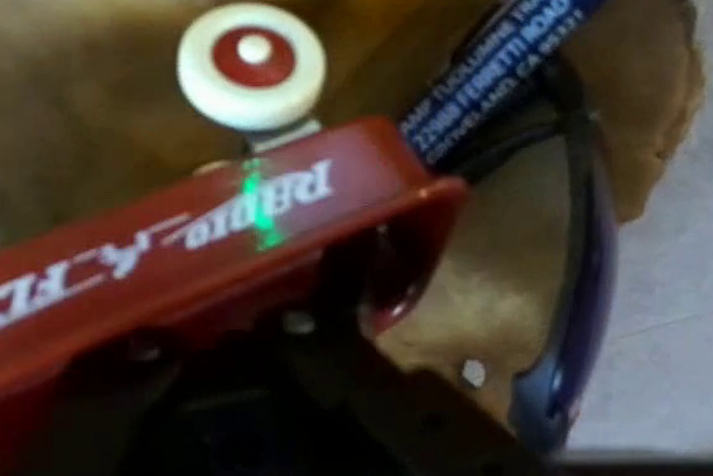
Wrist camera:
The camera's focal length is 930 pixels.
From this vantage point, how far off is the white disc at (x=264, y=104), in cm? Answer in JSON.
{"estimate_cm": 13.2}
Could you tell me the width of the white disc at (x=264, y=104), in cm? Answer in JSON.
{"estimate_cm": 2.1}
